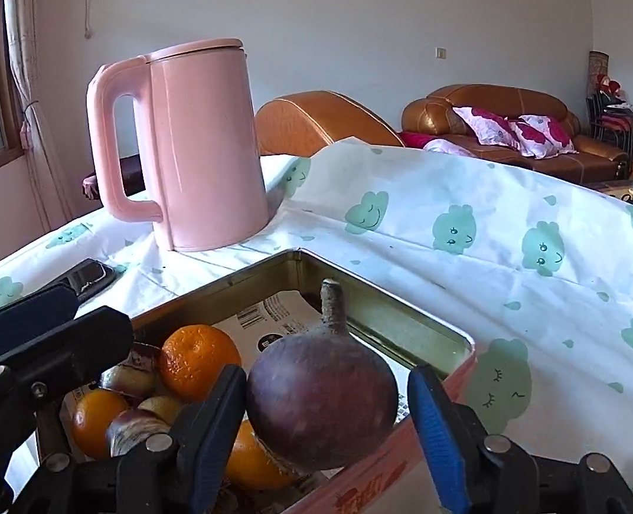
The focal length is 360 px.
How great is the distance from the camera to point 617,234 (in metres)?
0.258

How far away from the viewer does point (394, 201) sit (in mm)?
376

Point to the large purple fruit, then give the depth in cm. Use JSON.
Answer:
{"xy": [321, 398], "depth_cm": 9.1}

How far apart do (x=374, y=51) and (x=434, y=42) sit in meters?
0.560

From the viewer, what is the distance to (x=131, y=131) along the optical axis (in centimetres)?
194.8

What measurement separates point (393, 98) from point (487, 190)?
2.455 m

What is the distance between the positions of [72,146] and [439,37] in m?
2.759

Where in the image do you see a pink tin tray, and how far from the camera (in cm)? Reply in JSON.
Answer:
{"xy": [380, 486], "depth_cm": 13.0}

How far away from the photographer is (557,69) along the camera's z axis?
2.827 metres

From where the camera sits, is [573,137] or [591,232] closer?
[591,232]

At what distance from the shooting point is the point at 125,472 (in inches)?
2.36

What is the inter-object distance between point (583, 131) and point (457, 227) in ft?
14.016

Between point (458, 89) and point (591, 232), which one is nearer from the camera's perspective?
point (591, 232)

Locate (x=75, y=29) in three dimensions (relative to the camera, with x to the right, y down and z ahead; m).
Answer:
(-1.482, -1.428, 1.526)

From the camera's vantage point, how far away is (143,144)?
32.7 cm

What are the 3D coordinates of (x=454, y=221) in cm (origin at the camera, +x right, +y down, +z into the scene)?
(14.0, -3.8, 34.7)

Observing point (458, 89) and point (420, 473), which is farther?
point (458, 89)

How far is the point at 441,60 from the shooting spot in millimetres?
2474

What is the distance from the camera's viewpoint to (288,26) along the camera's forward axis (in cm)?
204.8
